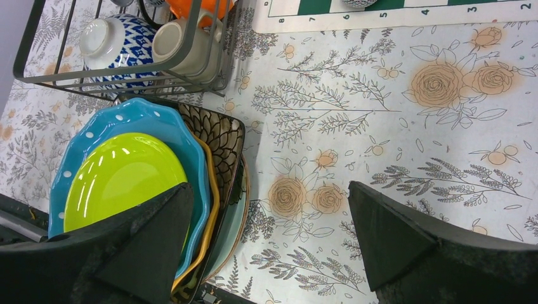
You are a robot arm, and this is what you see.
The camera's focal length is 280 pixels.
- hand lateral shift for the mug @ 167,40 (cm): left 10.8
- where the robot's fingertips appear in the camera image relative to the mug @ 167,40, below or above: below
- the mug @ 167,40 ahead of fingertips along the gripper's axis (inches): 7.5
